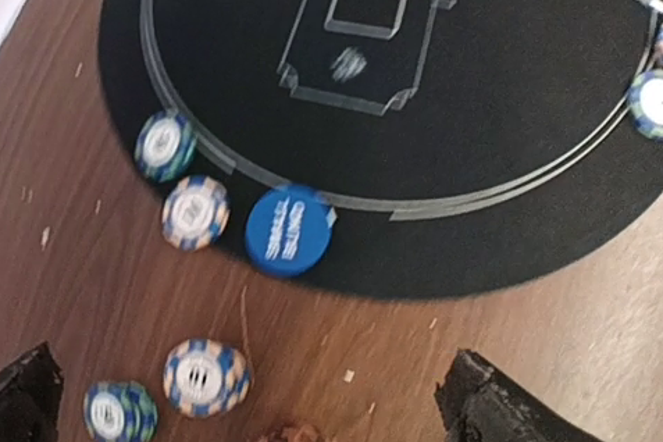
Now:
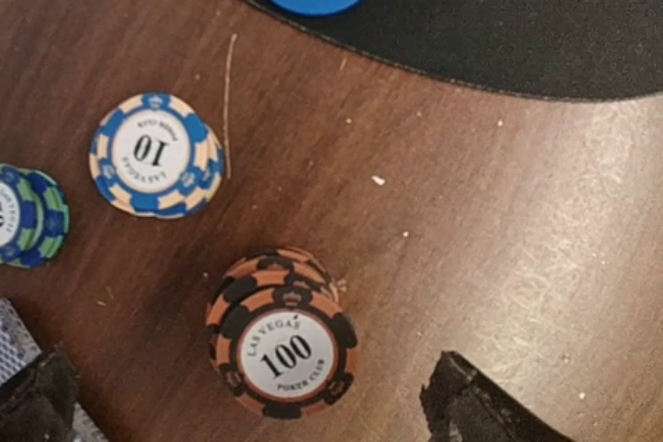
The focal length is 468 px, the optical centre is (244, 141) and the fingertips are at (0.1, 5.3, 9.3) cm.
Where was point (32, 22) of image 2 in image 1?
[109, 283]
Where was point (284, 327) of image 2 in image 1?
out of view
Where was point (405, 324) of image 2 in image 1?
out of view
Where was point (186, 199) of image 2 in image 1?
[226, 404]
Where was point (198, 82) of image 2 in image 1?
[225, 323]
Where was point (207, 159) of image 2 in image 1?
[235, 378]
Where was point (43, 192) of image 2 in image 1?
[138, 400]
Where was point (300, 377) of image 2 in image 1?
out of view
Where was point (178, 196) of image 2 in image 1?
[220, 404]
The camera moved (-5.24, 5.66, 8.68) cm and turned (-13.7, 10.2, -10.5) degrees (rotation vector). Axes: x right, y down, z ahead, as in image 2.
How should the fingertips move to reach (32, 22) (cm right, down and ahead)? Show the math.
Same point in image 1: (109, 283)
Lens distortion: too large to triangulate
Estimated depth ~ 19.6 cm
Right of the camera ~ -9.8 cm
Down from the camera ~ -5.5 cm
From the fingertips = (right, down, depth) - fingertips = (-9.8, -5.5, 19.6) - (0.1, 5.3, 9.3) = (-9.9, -10.8, 10.3) cm
Would the fingertips close on that exact spot? no
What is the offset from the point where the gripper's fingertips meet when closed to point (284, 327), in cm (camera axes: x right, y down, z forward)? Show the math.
Same point in image 1: out of view, so can't triangulate
Estimated depth ~ 12.1 cm
Right of the camera ~ 1.1 cm
Down from the camera ~ 5.1 cm
From the fingertips = (right, down, depth) - fingertips = (1.1, 5.1, 12.1) - (0.1, 5.3, 9.3) = (1.0, -0.2, 2.8) cm
Would the fingertips close on that exact spot? no
